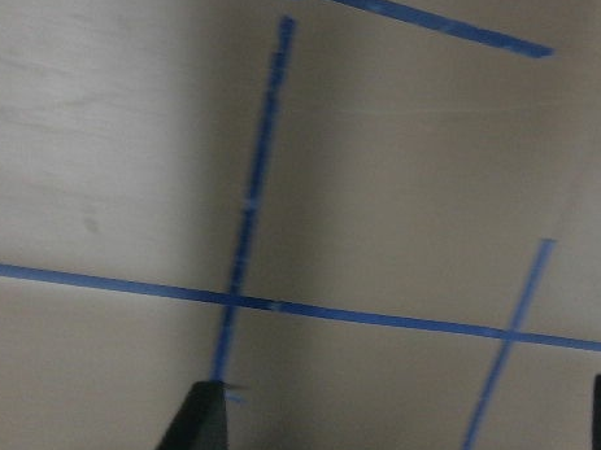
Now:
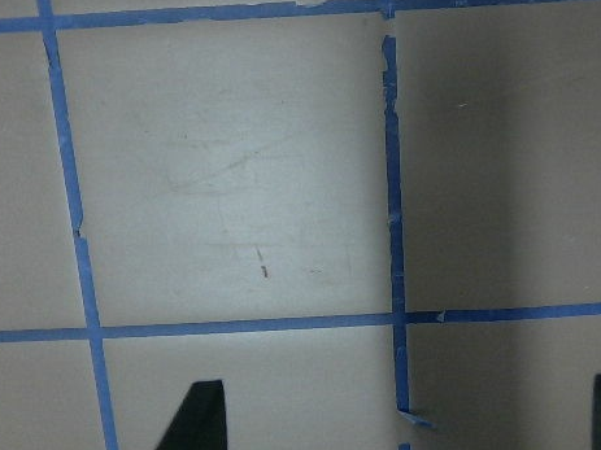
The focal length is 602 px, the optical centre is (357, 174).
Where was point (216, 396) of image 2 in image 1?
on the gripper
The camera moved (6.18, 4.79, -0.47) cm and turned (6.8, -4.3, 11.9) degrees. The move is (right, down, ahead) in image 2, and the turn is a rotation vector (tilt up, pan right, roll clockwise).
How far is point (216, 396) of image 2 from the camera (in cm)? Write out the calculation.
Same point in image 1: it moves with the camera, so can't triangulate
Depth ≈ 13.8 cm
